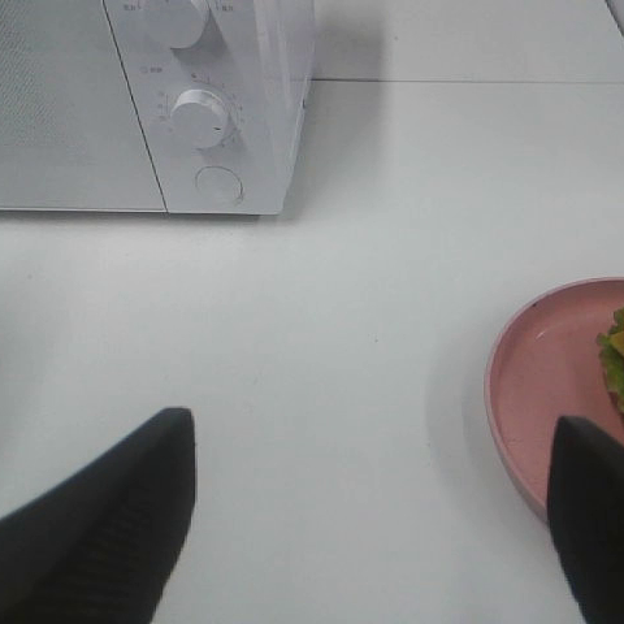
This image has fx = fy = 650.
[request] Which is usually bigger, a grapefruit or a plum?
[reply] A grapefruit is usually bigger than a plum.
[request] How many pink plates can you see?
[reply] You can see one pink plate.
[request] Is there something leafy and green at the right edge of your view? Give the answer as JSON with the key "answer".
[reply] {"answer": "yes"}
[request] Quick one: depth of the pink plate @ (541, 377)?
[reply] ~411 millimeters.
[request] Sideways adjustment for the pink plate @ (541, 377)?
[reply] 108 millimeters to the right.
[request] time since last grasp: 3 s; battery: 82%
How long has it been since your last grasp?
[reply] 3 seconds
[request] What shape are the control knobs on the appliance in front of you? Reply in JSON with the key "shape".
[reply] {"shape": "round"}
